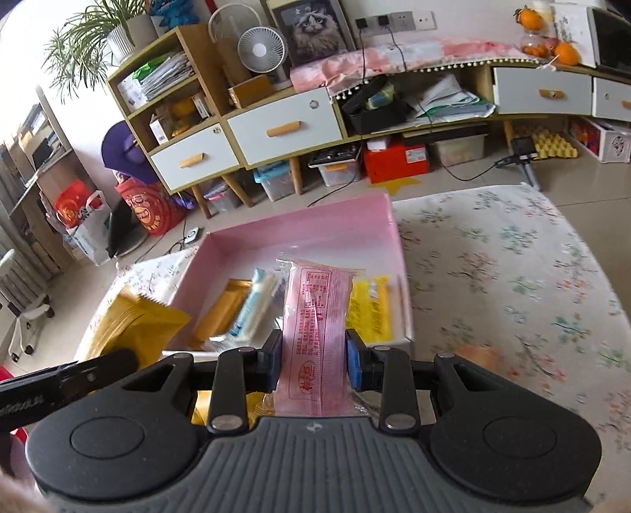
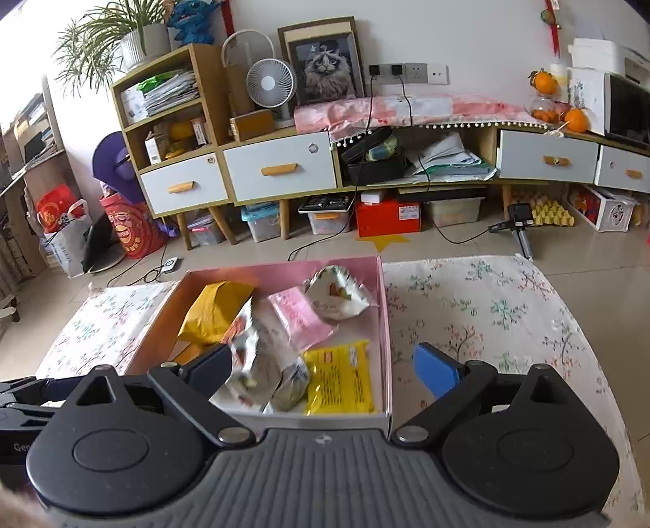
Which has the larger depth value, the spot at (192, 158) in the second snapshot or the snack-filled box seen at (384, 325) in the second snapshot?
The spot at (192, 158) in the second snapshot is further.
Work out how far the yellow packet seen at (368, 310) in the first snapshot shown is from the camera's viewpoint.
The camera is 24.8 cm from the yellow packet seen at (368, 310) in the first snapshot shown.
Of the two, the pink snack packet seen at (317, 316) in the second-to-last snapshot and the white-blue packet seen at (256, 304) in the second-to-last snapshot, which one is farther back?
The white-blue packet is the more distant one.
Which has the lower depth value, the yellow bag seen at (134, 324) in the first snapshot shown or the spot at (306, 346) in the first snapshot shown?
The spot at (306, 346) in the first snapshot shown is nearer.
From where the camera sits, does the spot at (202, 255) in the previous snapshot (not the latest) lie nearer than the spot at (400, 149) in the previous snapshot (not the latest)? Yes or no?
yes
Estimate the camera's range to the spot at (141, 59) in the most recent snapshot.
74.4 cm, roughly.
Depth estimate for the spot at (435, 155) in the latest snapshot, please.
Close to 91.2 cm.
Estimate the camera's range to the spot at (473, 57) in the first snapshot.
Maybe 65.6 cm.
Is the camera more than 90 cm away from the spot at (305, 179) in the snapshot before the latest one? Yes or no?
yes
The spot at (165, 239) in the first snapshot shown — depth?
It's about 131.4 cm away.
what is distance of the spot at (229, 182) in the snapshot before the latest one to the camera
113.1 cm, roughly.
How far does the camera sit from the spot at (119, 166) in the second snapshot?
Somewhere near 101.4 cm.
